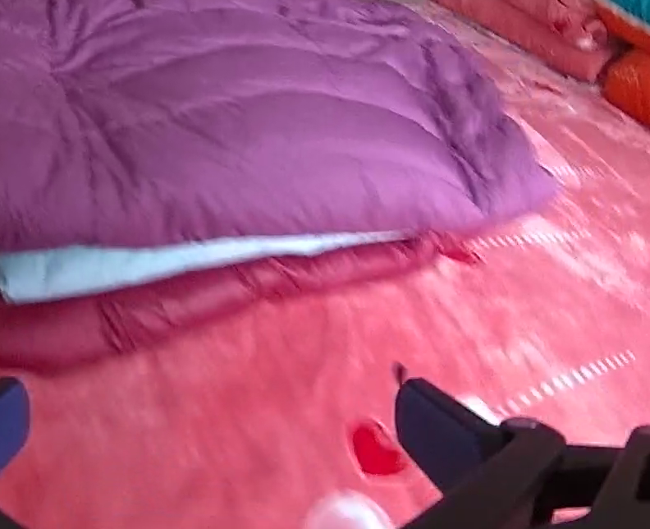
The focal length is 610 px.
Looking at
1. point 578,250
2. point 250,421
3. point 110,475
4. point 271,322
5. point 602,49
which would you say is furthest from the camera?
point 602,49

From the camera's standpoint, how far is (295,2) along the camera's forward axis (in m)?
0.544

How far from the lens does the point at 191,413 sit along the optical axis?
1.153ft

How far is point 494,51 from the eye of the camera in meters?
1.357

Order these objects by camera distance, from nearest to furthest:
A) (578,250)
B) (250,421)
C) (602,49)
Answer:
(250,421) → (578,250) → (602,49)

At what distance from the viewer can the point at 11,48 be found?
0.365m

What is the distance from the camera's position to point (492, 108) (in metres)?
0.510

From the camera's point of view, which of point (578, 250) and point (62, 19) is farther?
point (578, 250)

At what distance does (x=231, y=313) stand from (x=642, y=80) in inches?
47.57

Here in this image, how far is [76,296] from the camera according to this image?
363 millimetres

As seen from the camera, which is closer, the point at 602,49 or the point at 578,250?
the point at 578,250

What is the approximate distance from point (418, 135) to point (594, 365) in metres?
0.253

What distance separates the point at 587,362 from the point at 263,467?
309 mm

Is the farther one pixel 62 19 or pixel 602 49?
pixel 602 49

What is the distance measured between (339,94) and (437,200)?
10.4 centimetres

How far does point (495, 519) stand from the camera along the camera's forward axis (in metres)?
0.075

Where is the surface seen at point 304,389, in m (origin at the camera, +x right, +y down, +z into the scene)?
(-0.012, 0.081, 0.391)

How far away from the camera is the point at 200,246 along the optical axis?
0.385 metres

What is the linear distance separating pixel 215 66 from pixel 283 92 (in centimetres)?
5.1

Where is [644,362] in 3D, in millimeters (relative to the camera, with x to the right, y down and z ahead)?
(313, 94, 527)

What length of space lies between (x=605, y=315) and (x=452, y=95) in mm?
266

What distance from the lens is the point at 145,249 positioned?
14.39 inches

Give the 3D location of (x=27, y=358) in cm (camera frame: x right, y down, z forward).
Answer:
(-17.9, 5.9, 33.8)
